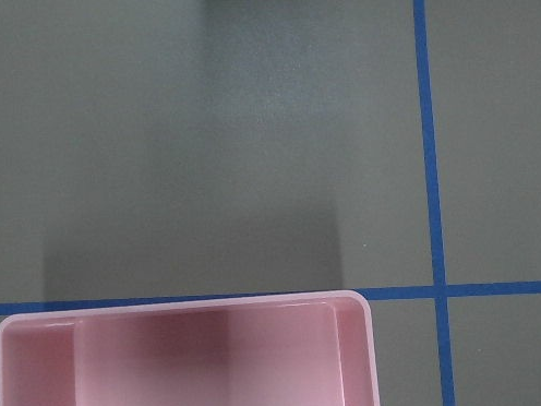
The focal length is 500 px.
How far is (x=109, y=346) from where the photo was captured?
421 mm

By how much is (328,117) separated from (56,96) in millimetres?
246

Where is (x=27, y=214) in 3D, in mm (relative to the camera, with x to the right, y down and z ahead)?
(-214, 10, 441)

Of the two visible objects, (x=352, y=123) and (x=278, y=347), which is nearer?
(x=278, y=347)

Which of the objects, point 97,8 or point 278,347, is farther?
point 97,8

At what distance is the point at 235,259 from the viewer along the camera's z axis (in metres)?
0.432

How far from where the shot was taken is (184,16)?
466 mm

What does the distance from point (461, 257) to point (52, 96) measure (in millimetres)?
387

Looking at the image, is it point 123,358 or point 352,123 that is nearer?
point 123,358

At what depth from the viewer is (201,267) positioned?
0.431m

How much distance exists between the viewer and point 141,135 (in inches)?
17.71

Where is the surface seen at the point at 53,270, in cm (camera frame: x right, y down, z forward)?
(-18.9, 5.9, 43.3)

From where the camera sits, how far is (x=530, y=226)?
432 millimetres

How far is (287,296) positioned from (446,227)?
0.593 feet

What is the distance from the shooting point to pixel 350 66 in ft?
1.496

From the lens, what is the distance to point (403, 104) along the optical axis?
17.71 inches

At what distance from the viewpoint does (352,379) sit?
14.84 inches

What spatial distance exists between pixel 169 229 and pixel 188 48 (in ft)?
0.542

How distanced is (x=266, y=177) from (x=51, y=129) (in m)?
0.198

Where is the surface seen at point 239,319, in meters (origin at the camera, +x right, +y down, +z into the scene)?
(-0.026, 0.098, 0.422)

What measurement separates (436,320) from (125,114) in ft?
1.062
